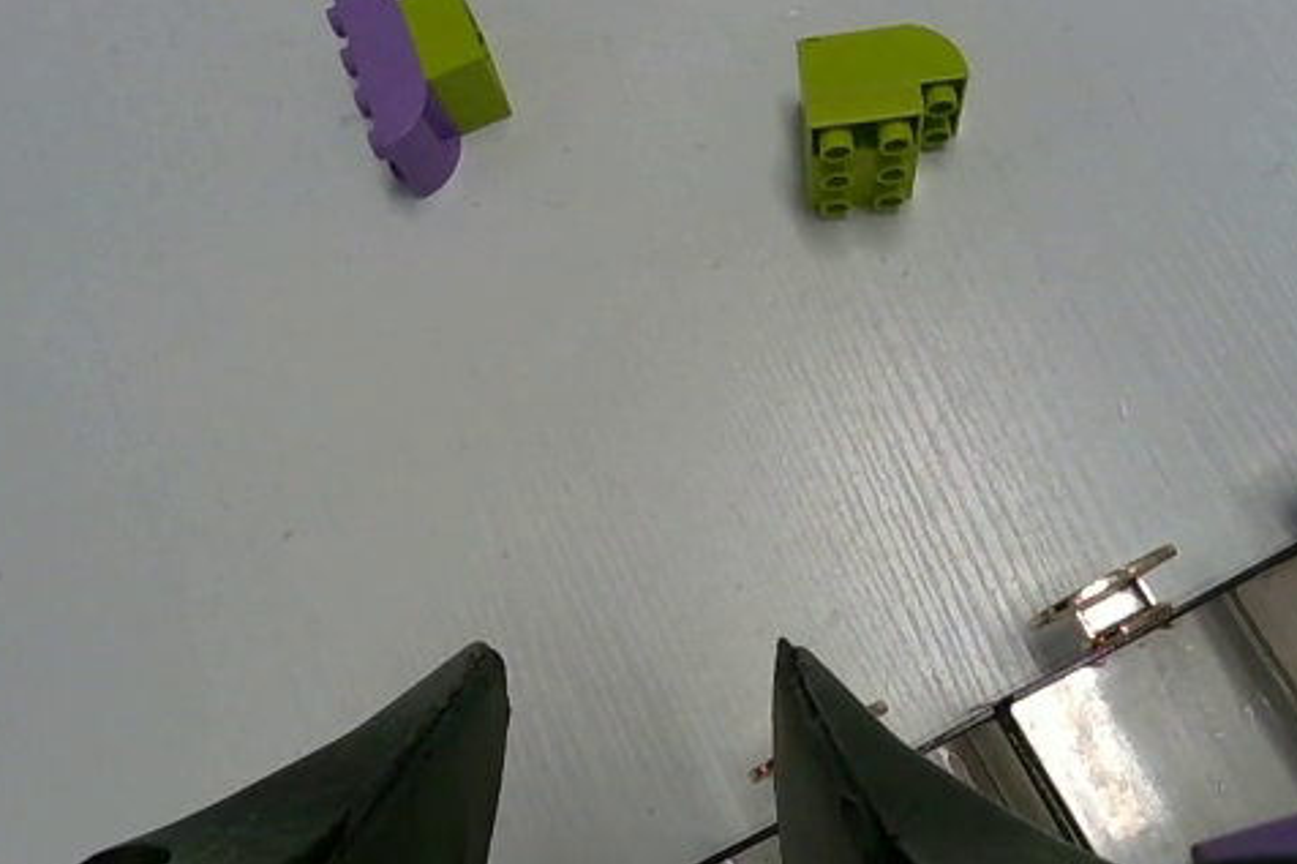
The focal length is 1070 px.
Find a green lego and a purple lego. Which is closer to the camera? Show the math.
Green lego: at (884, 88), depth ≈ 29.3 cm
Purple lego: at (412, 134), depth ≈ 32.7 cm
Compare the depths: 29.3 < 32.7
Closer to the camera: green lego
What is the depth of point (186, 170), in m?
0.368
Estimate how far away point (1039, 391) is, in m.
0.312
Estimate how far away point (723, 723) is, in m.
0.308
